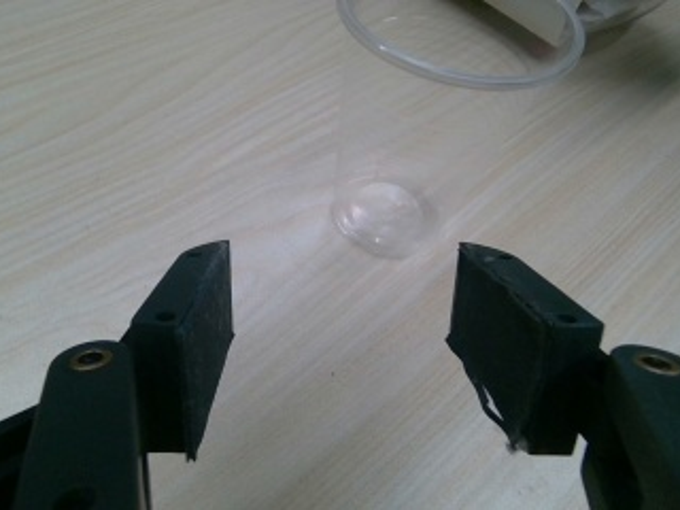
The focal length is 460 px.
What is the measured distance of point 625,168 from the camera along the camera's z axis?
0.818 ft

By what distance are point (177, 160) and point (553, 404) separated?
0.19 metres

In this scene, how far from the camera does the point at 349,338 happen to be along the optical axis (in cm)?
17.3

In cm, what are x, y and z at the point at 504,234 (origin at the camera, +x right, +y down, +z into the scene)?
(7.3, -0.9, 21.2)

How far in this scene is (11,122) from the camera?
8.32 inches

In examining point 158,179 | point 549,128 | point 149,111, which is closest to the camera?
point 158,179

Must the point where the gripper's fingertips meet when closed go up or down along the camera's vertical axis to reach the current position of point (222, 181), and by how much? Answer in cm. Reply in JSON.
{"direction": "up", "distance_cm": 4.1}

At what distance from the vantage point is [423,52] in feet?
0.94

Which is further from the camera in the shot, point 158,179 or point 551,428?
point 158,179

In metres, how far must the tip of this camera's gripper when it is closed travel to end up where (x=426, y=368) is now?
0.07

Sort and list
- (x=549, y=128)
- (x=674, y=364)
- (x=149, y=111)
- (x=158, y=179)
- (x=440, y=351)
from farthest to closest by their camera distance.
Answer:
(x=549, y=128) > (x=149, y=111) > (x=158, y=179) > (x=440, y=351) > (x=674, y=364)

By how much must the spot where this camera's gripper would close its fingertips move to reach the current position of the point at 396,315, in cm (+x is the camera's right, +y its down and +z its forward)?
(2.0, 1.6, 6.7)

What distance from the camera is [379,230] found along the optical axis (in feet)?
0.66

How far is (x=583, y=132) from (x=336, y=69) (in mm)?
141

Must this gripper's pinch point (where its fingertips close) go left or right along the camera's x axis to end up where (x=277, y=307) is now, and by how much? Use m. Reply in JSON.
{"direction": "left", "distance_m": 0.025}

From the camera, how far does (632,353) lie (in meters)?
0.07

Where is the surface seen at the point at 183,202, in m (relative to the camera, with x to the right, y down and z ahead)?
(-0.069, -0.023, 0.198)

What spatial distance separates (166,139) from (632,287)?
0.22m

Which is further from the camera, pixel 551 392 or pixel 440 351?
pixel 440 351

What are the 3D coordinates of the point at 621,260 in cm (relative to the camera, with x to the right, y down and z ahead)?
(12.4, 0.2, 21.3)

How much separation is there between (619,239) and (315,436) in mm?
167

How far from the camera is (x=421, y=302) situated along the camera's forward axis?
186 mm

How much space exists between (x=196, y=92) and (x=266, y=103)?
3.8 cm

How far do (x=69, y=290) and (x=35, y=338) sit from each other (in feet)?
0.07

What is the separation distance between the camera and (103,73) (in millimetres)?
239

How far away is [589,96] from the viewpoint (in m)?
0.28

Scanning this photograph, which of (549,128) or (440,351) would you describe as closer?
(440,351)
